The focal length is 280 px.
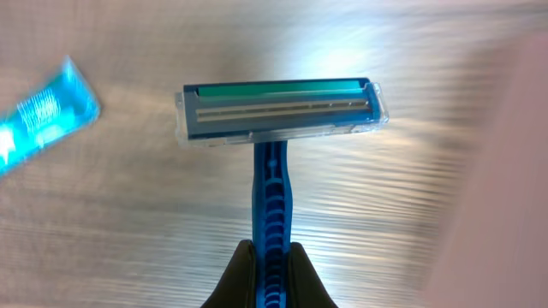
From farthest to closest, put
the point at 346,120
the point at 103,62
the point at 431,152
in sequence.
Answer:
the point at 431,152 > the point at 103,62 > the point at 346,120

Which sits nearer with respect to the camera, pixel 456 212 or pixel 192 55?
pixel 192 55

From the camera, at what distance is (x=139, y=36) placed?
0.489ft

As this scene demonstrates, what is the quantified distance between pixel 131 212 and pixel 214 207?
5.3 centimetres

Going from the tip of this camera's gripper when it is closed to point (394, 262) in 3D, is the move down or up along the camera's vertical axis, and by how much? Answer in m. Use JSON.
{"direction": "down", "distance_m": 0.041}

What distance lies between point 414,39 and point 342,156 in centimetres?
7.8

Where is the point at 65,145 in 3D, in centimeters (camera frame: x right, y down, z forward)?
(-12.3, -0.6, 16.2)

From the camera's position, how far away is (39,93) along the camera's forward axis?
0.486ft

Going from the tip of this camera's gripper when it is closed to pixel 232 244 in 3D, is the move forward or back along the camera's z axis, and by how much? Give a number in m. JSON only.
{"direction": "forward", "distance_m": 0.089}

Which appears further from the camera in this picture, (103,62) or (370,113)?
(103,62)

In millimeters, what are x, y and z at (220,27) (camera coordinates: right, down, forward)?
(-29, -69, 150)

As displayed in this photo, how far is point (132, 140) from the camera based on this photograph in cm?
16.3

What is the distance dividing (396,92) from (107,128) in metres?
0.170

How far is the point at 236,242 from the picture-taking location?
18.4 cm

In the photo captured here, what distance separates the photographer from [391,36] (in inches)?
6.07

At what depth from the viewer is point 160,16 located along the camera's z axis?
0.482 feet

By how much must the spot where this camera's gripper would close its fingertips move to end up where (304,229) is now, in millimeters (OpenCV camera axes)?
(21, 16, 88)

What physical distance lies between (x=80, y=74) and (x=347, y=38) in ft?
0.488

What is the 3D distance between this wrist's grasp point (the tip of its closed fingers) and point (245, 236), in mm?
92

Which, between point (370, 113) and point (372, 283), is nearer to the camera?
point (370, 113)

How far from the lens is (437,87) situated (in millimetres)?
163

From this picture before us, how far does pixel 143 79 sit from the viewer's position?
6.09 inches

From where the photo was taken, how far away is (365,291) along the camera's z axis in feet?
0.649

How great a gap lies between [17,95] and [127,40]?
0.070 meters

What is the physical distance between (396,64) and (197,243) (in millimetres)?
165

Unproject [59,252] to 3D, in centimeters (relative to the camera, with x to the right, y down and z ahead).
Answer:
(-14.1, 6.4, 18.0)

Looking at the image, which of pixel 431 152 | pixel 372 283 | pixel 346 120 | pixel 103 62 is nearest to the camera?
pixel 346 120
